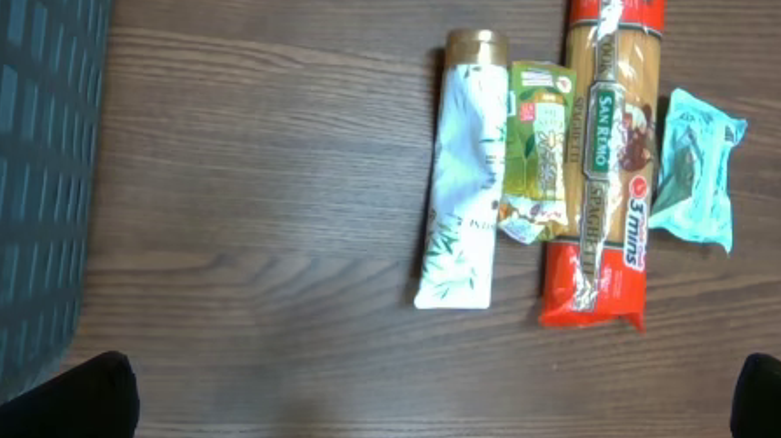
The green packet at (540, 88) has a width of 1.7 in.
